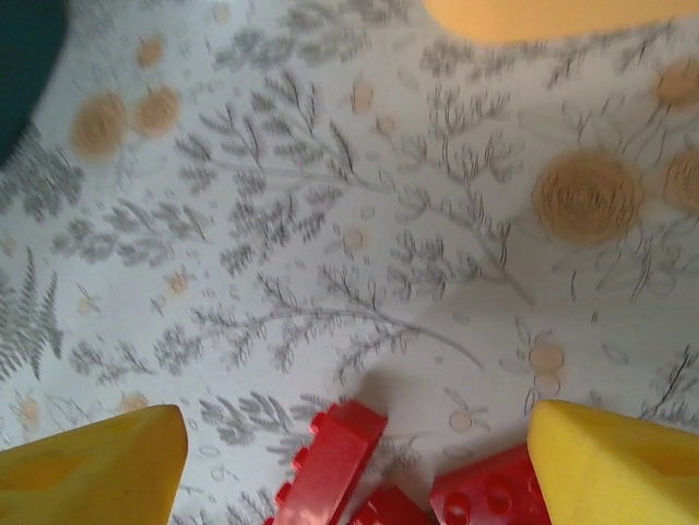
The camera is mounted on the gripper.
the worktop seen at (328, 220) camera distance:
199 mm.
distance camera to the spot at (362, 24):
205 mm.
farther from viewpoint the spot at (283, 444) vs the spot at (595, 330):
The spot at (283, 444).
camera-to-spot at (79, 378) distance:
232 mm.
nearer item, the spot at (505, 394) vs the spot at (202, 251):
The spot at (505, 394).
